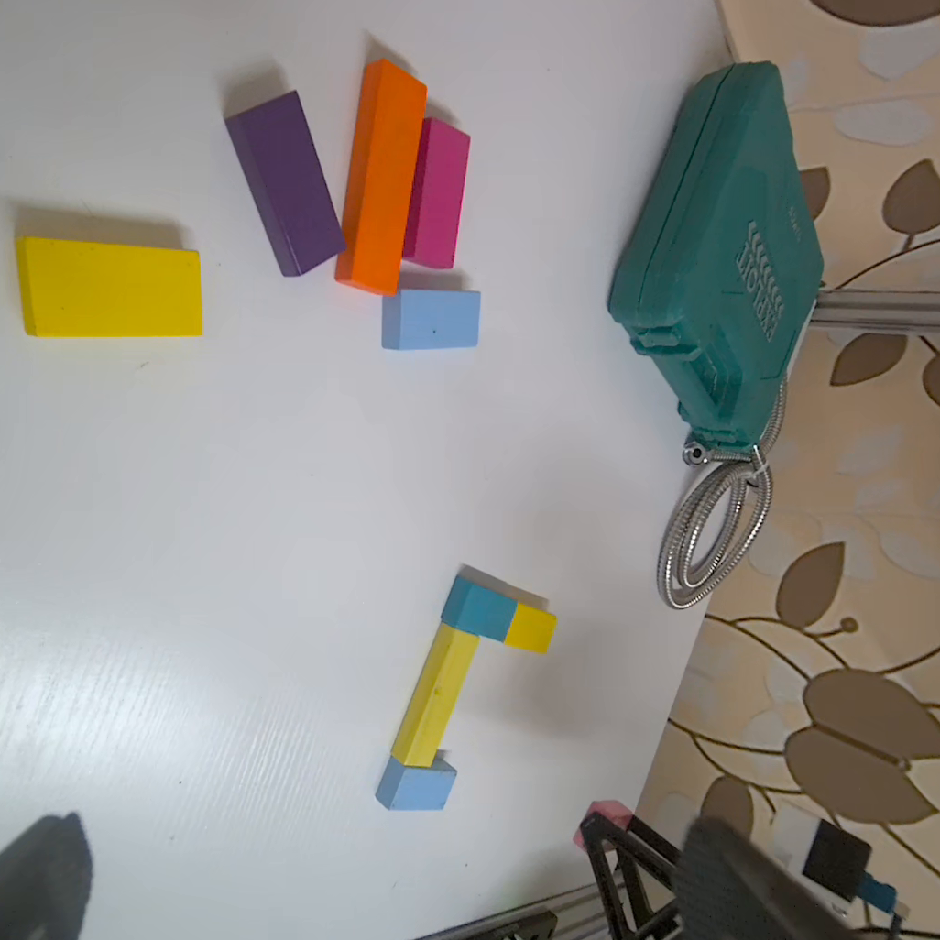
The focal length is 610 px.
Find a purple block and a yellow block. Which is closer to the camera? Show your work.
Purple block: pixel (272, 139), depth ≈ 24.3 cm
Yellow block: pixel (89, 288), depth ≈ 21.1 cm
Compare the depths: 21.1 < 24.3
Closer: yellow block
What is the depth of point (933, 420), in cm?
69.0
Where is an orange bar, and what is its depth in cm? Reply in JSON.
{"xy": [395, 97], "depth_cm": 27.4}
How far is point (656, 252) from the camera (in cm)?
41.7
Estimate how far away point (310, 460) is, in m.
0.303
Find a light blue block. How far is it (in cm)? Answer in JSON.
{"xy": [431, 318], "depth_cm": 31.6}
